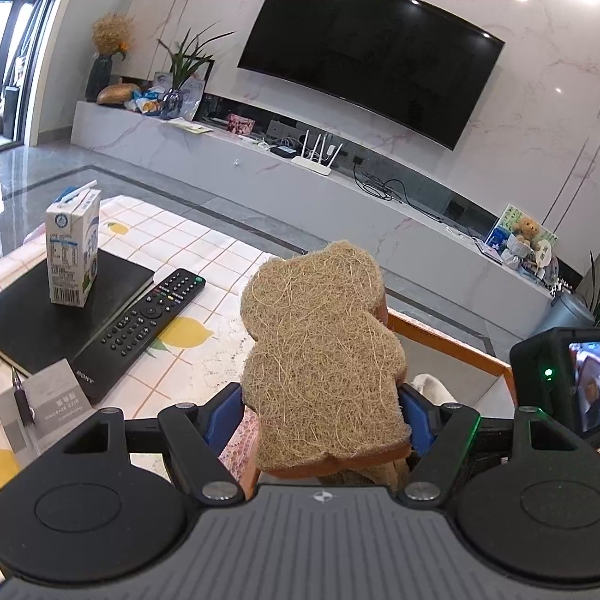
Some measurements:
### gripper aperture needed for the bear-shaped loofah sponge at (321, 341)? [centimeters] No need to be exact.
6 cm.

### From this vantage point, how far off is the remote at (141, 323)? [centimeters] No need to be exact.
32 cm.

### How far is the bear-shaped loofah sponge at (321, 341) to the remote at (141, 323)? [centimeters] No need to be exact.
26 cm.

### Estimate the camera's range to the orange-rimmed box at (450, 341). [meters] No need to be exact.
0.31 m.

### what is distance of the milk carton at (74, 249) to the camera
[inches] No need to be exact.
10 in.

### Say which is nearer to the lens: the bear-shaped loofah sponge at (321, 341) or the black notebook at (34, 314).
The bear-shaped loofah sponge.

